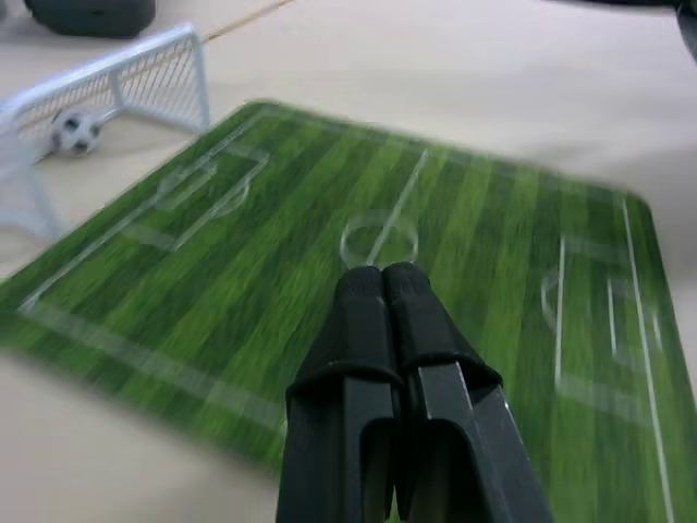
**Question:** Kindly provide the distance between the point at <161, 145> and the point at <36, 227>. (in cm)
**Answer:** 8.0 cm

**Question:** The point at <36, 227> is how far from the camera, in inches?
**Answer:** 7.2 in

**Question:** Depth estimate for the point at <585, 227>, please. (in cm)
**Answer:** 20.3 cm

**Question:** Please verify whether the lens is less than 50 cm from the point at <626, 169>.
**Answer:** Yes

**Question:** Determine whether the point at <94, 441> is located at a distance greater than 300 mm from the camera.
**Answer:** No

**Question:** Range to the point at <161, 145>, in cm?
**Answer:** 23.8 cm

